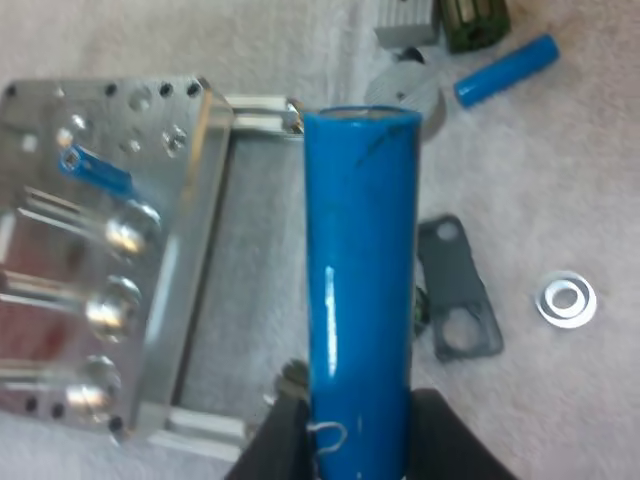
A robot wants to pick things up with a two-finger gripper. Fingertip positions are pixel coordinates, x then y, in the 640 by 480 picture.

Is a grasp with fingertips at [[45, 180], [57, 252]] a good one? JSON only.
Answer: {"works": true}

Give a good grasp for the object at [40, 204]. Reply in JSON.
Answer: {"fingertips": [[46, 239], [70, 185]]}

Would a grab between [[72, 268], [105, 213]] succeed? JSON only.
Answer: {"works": false, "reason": "misses"}

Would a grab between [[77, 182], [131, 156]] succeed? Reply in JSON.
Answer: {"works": true}

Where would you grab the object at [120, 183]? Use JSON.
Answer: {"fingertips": [[90, 204], [119, 149]]}

